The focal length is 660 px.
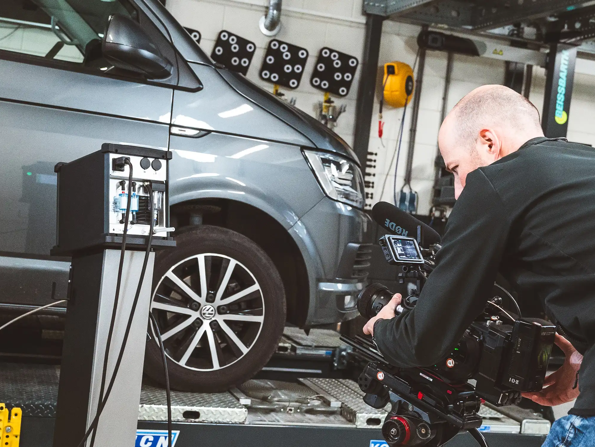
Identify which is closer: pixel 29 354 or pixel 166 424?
pixel 166 424

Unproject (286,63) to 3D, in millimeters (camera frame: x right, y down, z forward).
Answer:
(-100, -1516, 6244)

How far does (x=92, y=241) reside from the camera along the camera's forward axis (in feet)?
5.14

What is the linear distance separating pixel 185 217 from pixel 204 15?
387 centimetres

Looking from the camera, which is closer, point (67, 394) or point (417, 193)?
point (67, 394)

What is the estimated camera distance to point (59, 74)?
243 centimetres

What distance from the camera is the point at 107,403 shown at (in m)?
1.54

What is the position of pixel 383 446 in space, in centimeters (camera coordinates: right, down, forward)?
(33, 85, 251)

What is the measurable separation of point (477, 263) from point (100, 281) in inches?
33.9

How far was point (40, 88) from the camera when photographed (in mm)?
2391

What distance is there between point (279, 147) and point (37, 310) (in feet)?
3.64

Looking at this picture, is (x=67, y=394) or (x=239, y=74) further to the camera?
(x=239, y=74)

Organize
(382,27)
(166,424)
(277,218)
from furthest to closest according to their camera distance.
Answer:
(382,27)
(277,218)
(166,424)

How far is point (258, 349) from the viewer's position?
2.63 meters

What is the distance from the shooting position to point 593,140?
7179 millimetres

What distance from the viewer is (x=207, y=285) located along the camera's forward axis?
2.58 meters

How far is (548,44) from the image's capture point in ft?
21.2

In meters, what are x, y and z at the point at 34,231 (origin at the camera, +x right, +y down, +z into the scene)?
(-0.96, 0.03, 2.43)

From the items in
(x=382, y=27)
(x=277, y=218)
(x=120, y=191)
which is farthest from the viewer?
(x=382, y=27)

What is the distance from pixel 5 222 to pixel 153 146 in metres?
0.60

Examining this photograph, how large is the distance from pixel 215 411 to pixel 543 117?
198 inches

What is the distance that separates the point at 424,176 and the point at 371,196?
0.64m

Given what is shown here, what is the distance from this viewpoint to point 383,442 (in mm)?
2515
